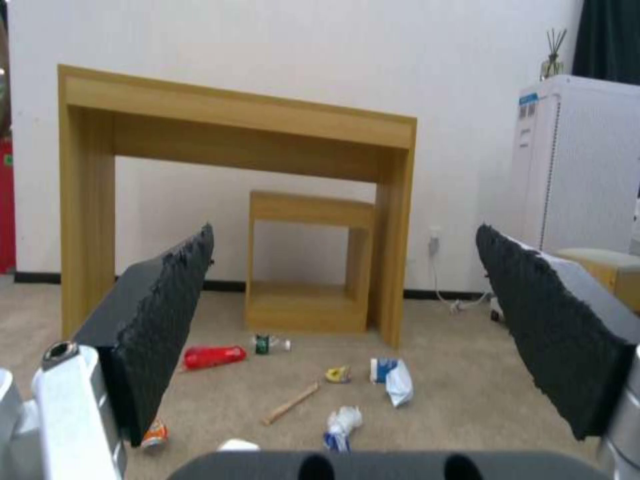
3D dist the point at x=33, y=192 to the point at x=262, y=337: 4.6 feet
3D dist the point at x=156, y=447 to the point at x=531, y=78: 8.3 feet
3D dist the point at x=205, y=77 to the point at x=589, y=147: 6.5 feet
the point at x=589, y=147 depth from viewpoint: 5.1 feet
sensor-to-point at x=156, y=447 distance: 2.6 feet
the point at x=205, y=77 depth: 5.8 feet
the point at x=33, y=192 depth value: 5.5 feet
